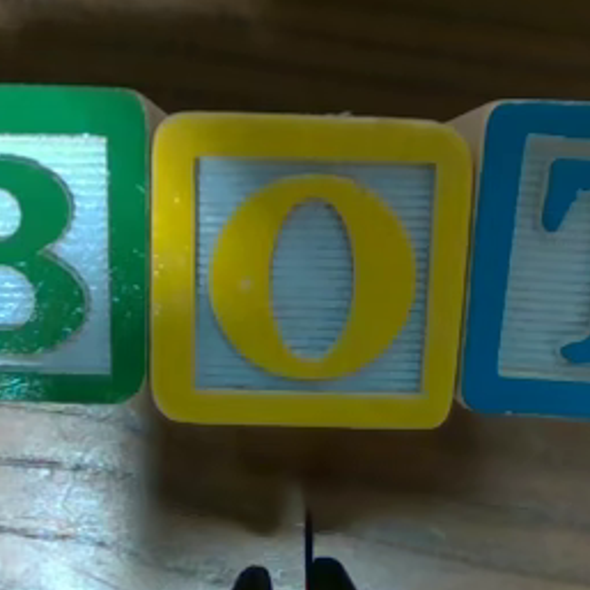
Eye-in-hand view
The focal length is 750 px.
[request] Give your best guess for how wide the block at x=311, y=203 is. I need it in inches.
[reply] 1.1
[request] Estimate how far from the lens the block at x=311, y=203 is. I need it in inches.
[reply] 2.7
